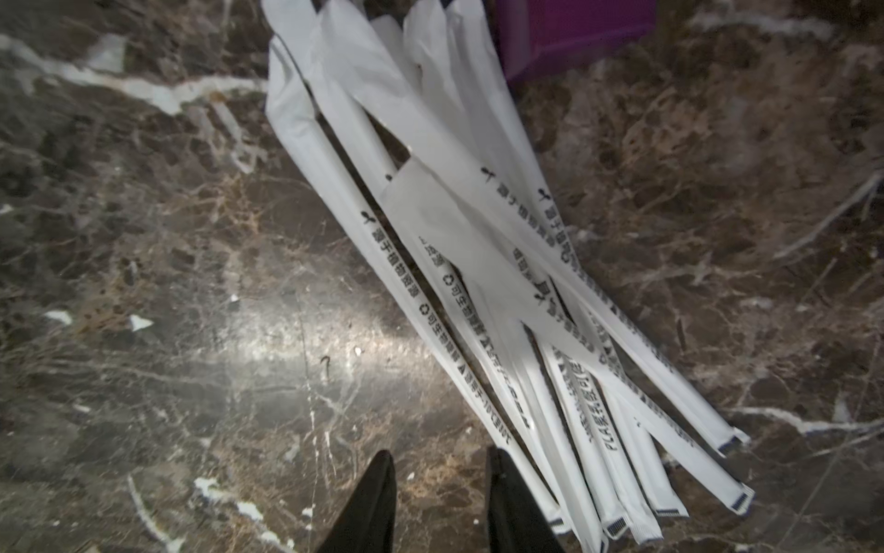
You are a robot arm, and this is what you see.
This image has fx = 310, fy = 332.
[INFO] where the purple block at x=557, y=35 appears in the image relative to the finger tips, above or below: above
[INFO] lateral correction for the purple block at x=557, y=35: right
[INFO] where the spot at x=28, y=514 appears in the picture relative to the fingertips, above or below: below
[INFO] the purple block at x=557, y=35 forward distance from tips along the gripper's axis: 2.4 centimetres
